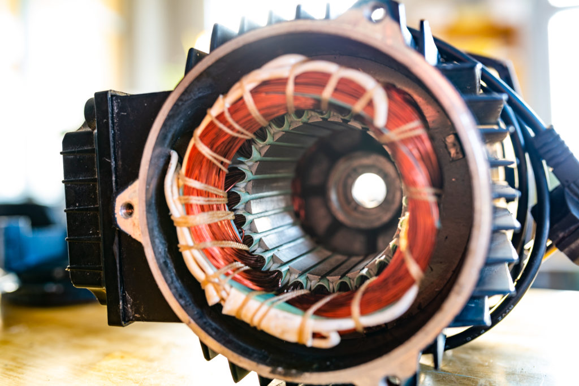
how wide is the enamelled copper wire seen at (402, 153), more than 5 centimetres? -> Yes.
